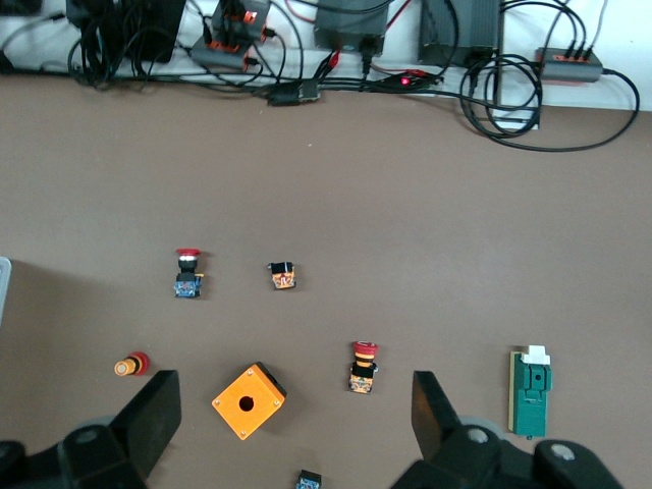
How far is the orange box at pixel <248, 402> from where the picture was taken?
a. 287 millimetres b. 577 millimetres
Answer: b.
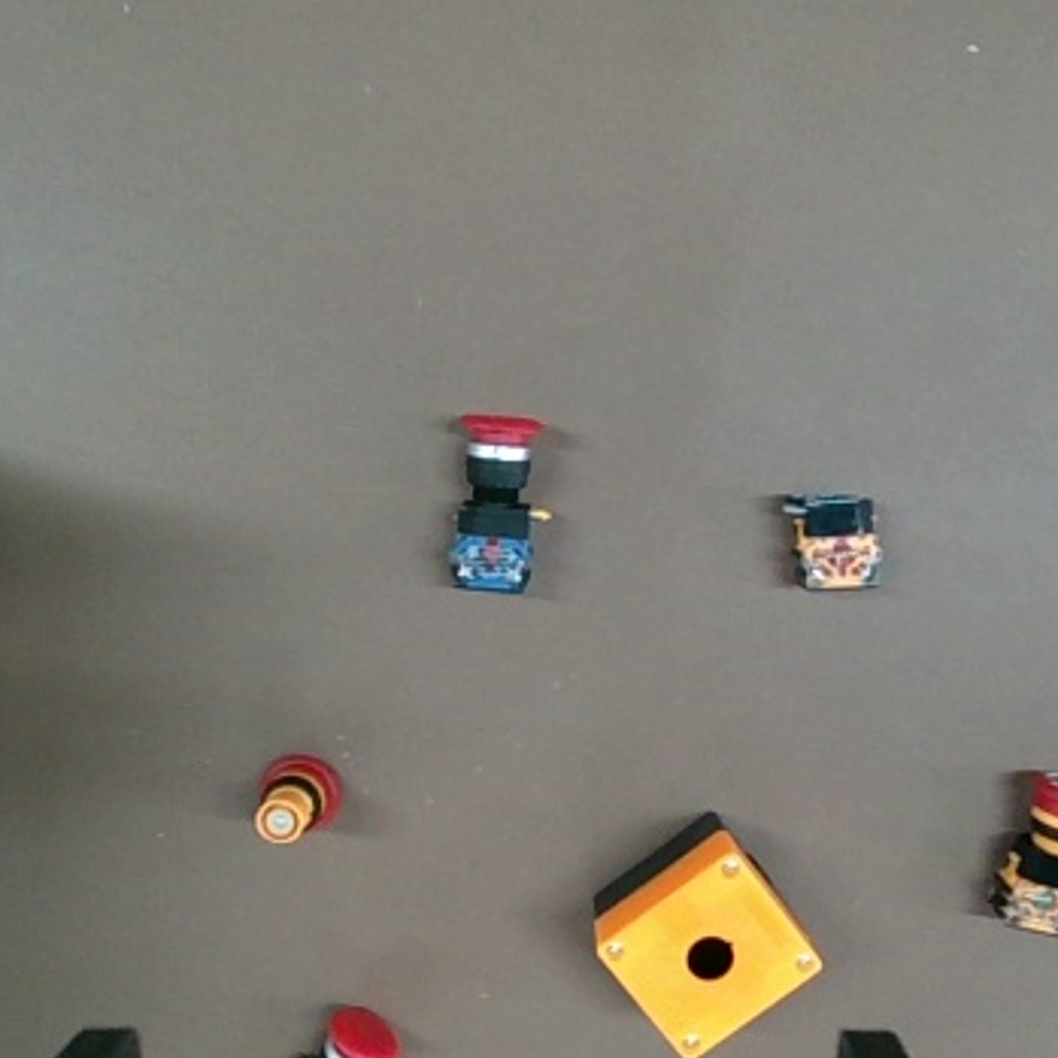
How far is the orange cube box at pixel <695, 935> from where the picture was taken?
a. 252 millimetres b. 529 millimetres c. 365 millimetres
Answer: b.
